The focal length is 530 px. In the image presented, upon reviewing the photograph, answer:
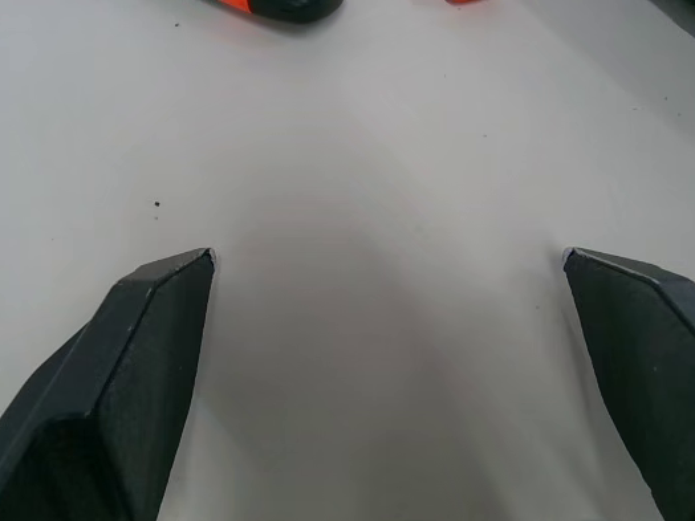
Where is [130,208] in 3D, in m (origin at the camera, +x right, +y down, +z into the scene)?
(-0.047, -0.011, 0.113)

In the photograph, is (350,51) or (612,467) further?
(350,51)

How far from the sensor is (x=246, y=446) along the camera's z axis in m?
0.09

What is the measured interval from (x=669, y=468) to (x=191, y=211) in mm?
96

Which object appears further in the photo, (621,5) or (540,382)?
(621,5)

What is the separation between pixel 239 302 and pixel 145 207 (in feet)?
0.10

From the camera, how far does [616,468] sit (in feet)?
0.29

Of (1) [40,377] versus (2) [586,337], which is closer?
(1) [40,377]

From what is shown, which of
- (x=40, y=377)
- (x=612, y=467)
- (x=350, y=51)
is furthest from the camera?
(x=350, y=51)

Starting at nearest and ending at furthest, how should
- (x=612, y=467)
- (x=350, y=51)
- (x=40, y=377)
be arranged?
(x=40, y=377), (x=612, y=467), (x=350, y=51)

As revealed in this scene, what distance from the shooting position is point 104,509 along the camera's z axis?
65 mm

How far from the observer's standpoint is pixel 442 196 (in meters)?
0.12

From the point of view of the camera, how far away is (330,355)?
0.10 metres

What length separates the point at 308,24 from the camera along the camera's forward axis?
0.14 metres

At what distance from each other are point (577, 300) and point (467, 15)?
3.64 inches

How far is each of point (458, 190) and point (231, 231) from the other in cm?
5.0

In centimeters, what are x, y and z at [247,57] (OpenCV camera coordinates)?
(-2.7, -5.4, 13.8)

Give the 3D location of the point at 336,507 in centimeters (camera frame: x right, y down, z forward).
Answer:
(-0.2, 4.0, 8.6)

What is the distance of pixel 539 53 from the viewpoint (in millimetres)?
141

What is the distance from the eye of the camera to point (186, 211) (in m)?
0.11

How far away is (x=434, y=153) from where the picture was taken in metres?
0.12

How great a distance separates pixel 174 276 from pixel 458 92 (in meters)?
0.09

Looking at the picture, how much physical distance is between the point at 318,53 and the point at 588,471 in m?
0.12
